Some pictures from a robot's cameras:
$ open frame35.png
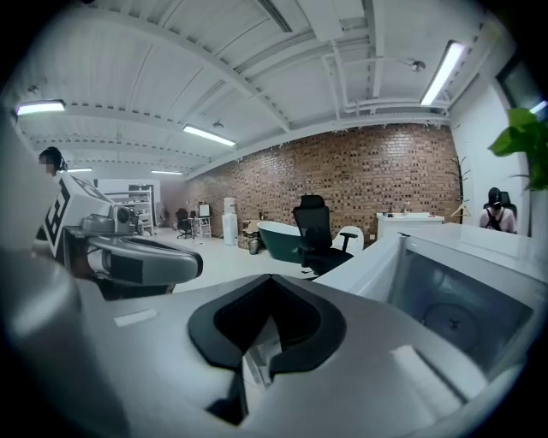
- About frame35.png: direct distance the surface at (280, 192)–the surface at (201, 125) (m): 2.36
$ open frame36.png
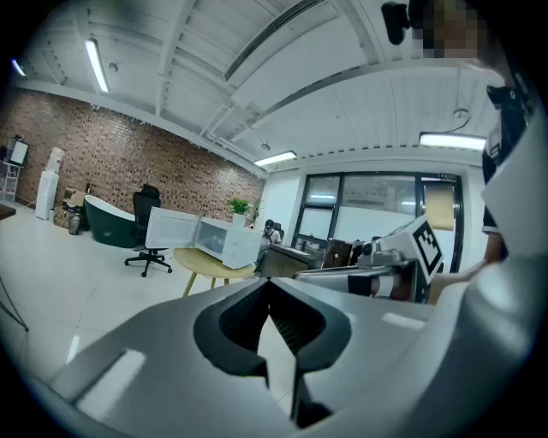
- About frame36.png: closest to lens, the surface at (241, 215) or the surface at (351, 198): surface at (241, 215)
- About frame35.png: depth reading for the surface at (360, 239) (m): 1.84
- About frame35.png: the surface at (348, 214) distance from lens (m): 2.19
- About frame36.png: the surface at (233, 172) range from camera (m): 3.37
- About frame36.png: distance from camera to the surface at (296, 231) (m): 3.27
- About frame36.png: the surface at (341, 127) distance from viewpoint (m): 1.77
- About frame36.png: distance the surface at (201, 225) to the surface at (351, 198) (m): 2.85
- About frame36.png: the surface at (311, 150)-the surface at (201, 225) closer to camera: surface at (201, 225)
